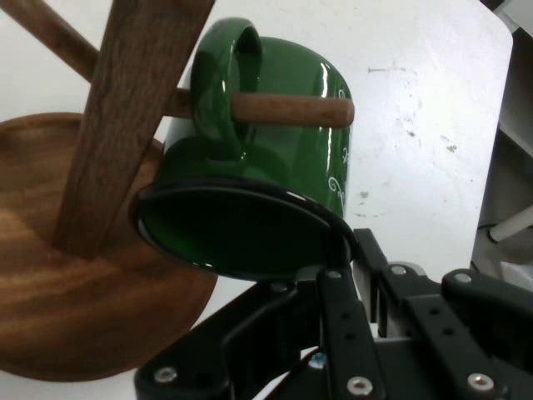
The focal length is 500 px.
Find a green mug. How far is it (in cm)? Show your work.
Pixel: (226, 212)
Edges: (223, 274), (316, 53)
Size in the image = sqrt((316 - 223)^2 + (274 - 53)^2) = 240 px
Real size ≈ 10.4 cm
Distance = focal length * real size / size in the image = 500 * 10.4 / 240 = 21.7 cm
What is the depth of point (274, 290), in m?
0.143
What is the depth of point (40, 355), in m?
0.237
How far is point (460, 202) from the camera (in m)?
0.438
